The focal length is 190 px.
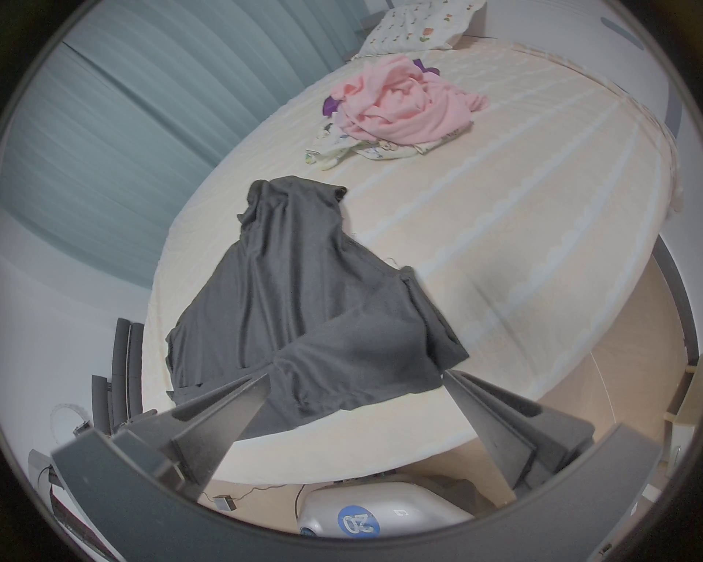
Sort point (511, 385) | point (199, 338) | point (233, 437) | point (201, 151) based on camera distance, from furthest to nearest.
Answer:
point (201, 151), point (199, 338), point (511, 385), point (233, 437)

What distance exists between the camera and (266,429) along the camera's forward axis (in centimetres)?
18.7

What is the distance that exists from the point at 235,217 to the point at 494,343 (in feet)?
1.812

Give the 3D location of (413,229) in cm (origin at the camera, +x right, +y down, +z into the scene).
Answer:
(7.1, -5.9, 20.6)

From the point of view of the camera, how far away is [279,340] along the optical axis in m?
0.222

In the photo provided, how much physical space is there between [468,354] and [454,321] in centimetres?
3.2

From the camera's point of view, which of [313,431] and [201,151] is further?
[201,151]

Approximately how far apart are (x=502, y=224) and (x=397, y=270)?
0.124 meters

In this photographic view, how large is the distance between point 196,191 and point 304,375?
1.393 metres

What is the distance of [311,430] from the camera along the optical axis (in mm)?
170

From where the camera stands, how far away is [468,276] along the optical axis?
0.163m

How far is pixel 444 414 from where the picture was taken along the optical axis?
0.432ft

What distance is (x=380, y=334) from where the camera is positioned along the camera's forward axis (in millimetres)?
160

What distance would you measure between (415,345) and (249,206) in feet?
1.335

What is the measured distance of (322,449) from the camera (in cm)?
15.9

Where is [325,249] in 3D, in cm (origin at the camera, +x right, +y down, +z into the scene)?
(-3.2, -3.9, 23.0)

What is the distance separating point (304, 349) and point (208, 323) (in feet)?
0.876

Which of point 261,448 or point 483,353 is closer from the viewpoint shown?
point 483,353

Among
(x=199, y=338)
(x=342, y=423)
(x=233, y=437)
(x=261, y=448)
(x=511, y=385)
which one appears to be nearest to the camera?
(x=233, y=437)

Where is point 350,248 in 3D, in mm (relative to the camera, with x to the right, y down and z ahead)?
(-1, -38, 223)

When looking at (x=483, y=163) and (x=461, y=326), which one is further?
(x=483, y=163)

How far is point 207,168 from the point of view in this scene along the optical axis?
1.103 meters

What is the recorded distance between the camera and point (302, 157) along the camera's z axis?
1.250 feet
